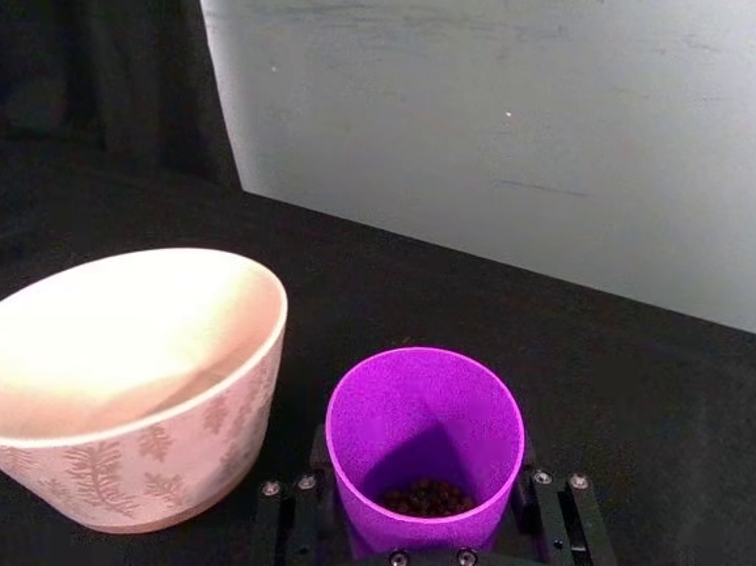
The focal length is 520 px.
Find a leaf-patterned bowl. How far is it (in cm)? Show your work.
Position in the image: (123, 370)
Edge pixels: (127, 254), (127, 532)
Apparent size = 532 - 254 = 278 px
Physical size: about 13.0 cm
Distance = focal length * physical size / apparent size = 520 * 13.0 / 278 = 24.3 cm
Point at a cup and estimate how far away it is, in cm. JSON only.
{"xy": [426, 442], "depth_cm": 16.7}
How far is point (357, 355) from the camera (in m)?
0.320
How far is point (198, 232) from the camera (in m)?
0.463
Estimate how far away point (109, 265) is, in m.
0.261
